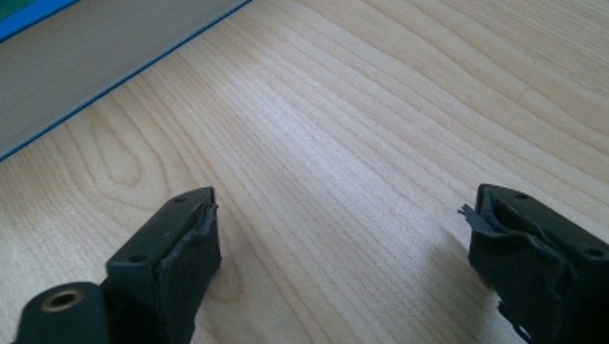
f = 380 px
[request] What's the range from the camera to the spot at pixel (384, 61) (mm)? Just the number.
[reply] 144
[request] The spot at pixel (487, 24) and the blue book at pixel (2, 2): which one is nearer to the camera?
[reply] blue book at pixel (2, 2)
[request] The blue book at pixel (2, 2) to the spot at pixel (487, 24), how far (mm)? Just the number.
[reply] 168
